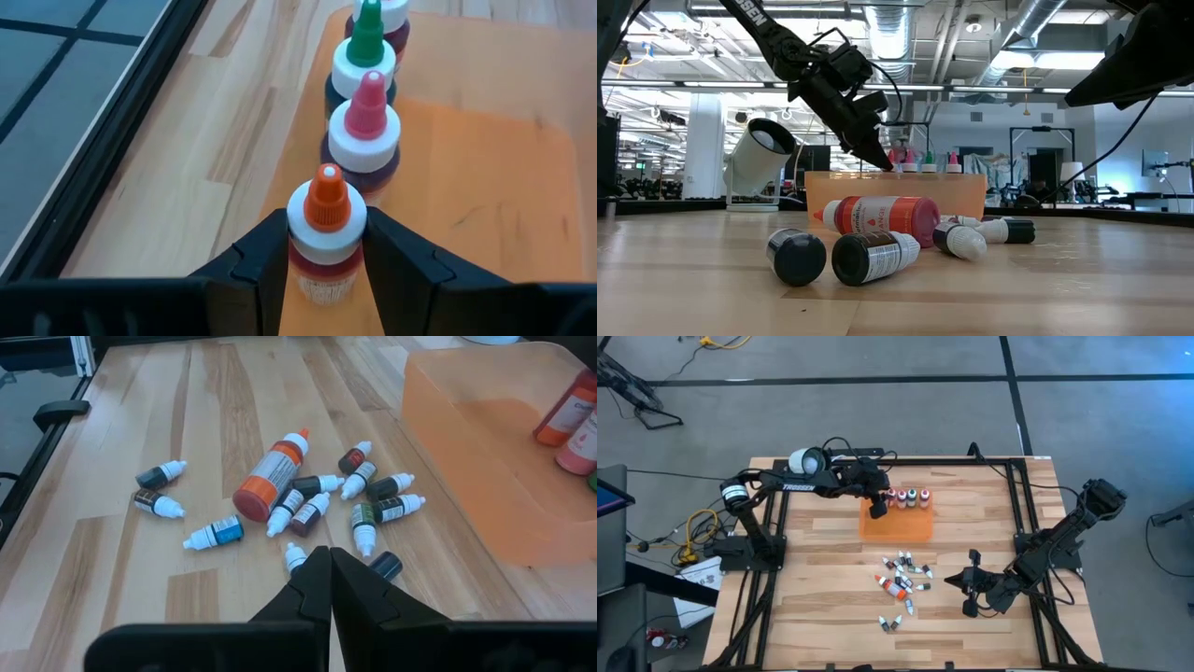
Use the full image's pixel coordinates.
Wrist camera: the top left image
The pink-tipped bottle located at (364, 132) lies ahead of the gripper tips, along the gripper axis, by 19 mm.
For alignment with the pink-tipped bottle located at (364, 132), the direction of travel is right.
